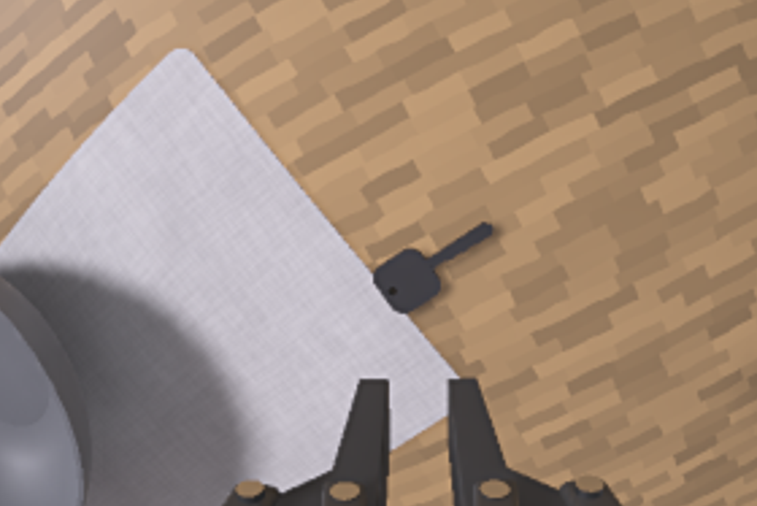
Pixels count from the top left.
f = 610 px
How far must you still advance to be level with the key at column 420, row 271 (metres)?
About 0.137 m
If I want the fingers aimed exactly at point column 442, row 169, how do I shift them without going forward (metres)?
Right 0.011 m and up 0.035 m
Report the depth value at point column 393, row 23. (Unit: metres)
About 0.240 m
